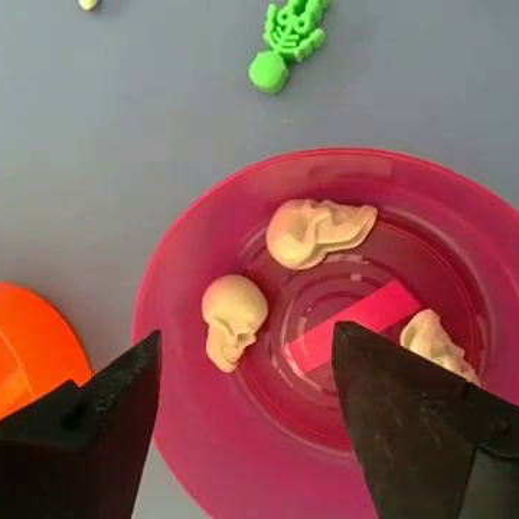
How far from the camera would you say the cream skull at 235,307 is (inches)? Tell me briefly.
The range from the camera to the cream skull at 235,307 is 6.3 inches.

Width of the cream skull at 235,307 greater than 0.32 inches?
yes

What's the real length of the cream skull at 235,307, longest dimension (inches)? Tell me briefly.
The object referred to as the cream skull at 235,307 is roughly 1.2 inches long.

